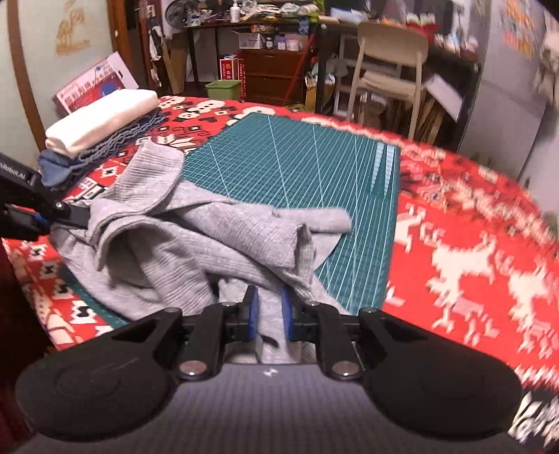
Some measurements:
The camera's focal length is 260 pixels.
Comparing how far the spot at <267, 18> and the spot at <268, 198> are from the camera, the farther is the spot at <267, 18>.
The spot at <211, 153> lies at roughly 14.5 in from the camera.
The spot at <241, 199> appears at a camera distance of 11.5 in.
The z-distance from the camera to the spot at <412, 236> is 10.0 in.
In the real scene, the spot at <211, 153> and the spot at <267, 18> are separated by 65.1 in, point to point.
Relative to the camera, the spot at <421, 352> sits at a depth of 2.2 in.
